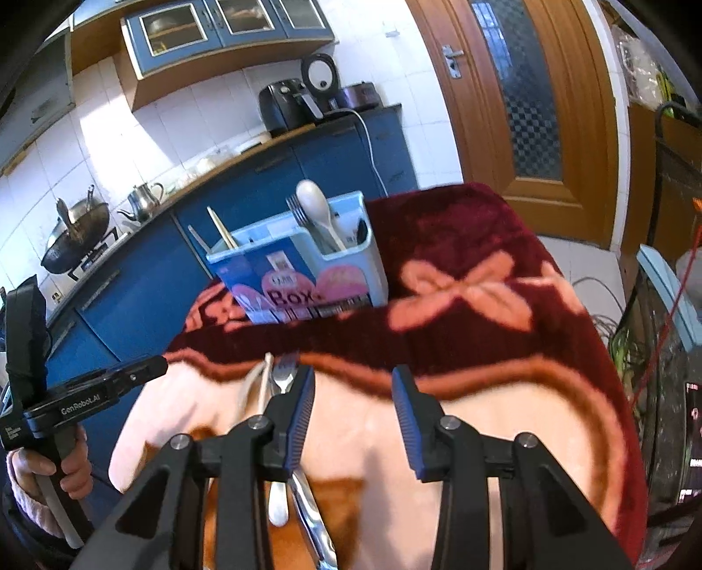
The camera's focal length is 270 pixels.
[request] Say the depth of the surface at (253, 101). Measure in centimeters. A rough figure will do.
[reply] 107 cm
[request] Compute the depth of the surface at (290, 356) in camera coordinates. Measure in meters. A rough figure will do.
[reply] 0.27 m
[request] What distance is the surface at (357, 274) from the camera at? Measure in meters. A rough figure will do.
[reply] 0.27 m
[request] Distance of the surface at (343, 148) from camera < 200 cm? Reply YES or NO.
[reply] YES
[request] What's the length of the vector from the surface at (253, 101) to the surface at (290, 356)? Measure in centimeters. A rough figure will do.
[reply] 147 cm
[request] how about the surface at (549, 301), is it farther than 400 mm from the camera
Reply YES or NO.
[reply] NO
